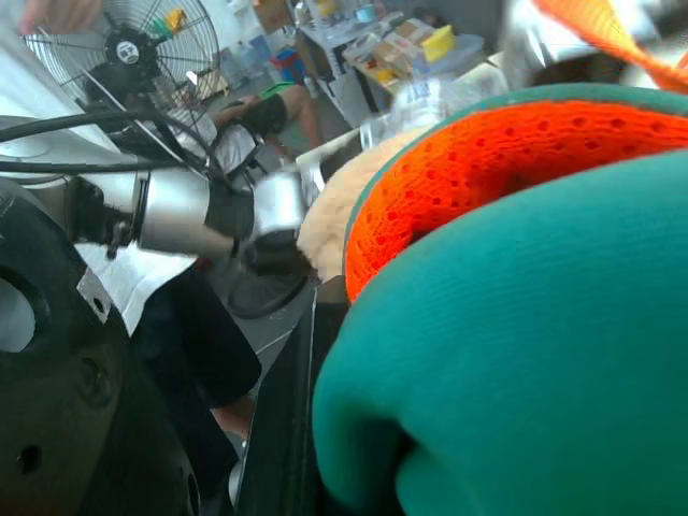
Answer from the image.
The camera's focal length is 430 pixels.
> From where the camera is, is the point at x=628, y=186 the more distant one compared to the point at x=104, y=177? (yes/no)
No.
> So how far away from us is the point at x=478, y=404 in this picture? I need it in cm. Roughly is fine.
5 cm.
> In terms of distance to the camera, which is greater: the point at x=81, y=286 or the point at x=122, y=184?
The point at x=122, y=184.
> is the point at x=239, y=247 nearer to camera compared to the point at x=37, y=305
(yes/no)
No.
